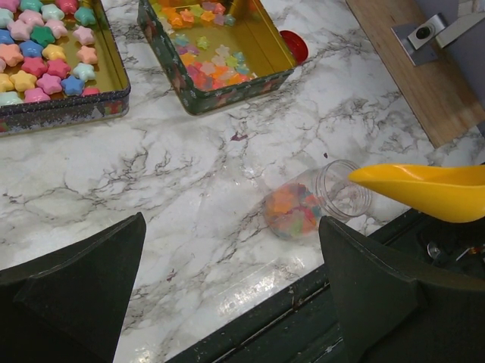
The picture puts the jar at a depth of 11.5in.
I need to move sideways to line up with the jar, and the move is 3.2in to the right.
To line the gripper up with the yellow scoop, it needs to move 6.5in to the right.
